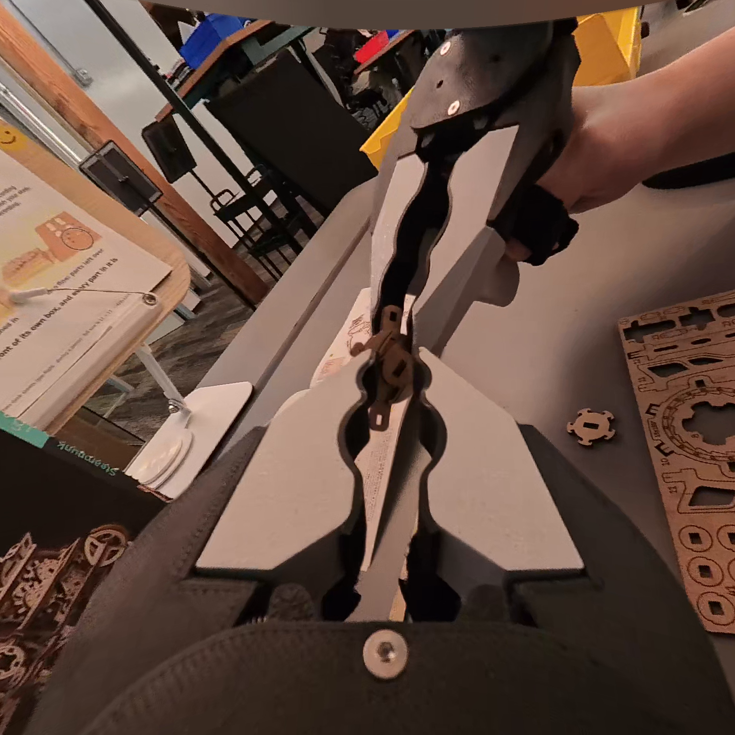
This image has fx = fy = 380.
> Is it the case that the spot at pixel (28, 699) lies farther from the camera than the spot at pixel (503, 489)? (Y/N)
Y.
> Can you measure the spot at pixel (28, 699) to the spot at pixel (311, 344)? (in millimetres)
341 mm.
> Which of the two, the spot at pixel (470, 406) or the spot at pixel (716, 551), is further from the camera?
The spot at pixel (716, 551).
> Which is at a greater distance from the camera, the spot at pixel (525, 411) or the spot at pixel (311, 344)?
The spot at pixel (311, 344).
> How far is the spot at pixel (102, 102) located from the spot at pixel (525, 411)? (in millimetres)
5684 mm.
> In the actual world, the spot at pixel (716, 551) is how far from the spot at pixel (503, 489)? (in millimetres)
126 mm.
